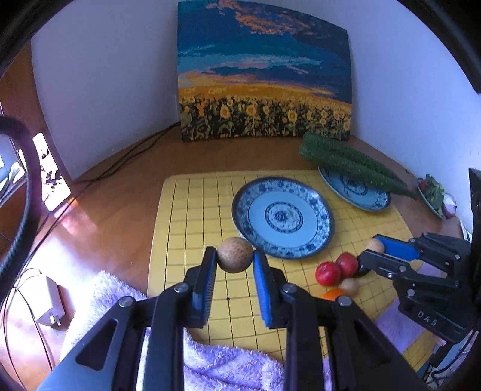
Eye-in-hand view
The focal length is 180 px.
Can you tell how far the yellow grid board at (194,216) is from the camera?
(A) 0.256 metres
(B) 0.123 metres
(A) 0.256 metres
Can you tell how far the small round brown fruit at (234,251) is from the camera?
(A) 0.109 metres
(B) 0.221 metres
(A) 0.109 metres
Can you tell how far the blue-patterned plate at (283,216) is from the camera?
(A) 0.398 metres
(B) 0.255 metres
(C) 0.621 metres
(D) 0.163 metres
(B) 0.255 metres
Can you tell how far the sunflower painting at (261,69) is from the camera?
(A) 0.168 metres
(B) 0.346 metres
(B) 0.346 metres
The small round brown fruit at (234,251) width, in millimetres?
22 millimetres
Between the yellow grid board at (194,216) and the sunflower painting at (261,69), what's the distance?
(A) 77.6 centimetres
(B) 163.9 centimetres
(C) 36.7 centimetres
(C) 36.7 centimetres
